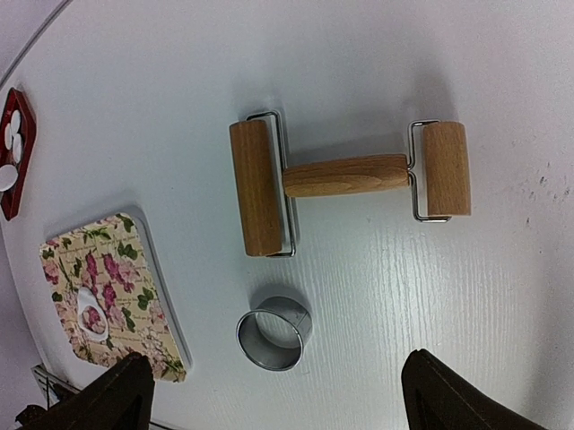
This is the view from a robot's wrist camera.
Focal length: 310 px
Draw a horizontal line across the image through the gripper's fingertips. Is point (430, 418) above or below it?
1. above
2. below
2
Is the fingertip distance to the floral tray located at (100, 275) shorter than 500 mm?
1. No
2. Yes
2
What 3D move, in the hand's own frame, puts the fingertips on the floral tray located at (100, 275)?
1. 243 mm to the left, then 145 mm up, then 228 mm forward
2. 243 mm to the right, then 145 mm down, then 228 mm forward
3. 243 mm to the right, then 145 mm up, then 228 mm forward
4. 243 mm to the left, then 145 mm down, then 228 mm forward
4
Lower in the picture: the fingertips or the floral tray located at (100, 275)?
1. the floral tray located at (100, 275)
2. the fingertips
2
